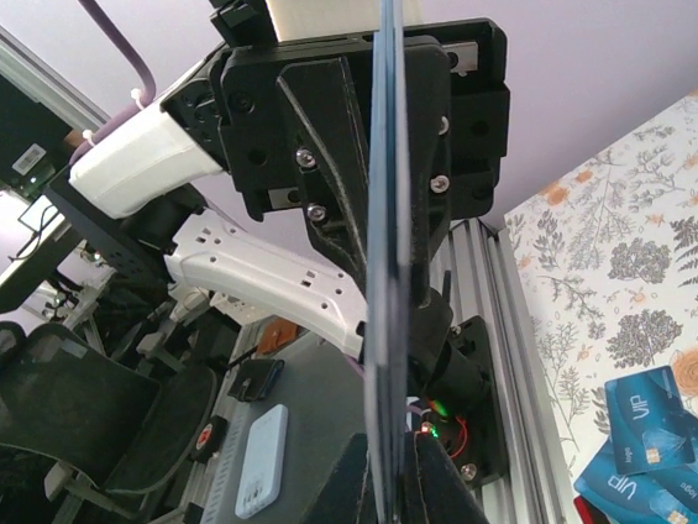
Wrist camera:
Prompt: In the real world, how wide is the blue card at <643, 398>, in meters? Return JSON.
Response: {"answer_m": 0.055}

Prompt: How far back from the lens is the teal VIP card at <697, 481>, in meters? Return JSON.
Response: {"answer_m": 0.349}

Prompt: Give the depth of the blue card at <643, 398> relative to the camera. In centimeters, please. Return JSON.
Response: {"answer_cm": 41.6}

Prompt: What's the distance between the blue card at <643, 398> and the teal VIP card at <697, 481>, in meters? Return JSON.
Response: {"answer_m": 0.077}

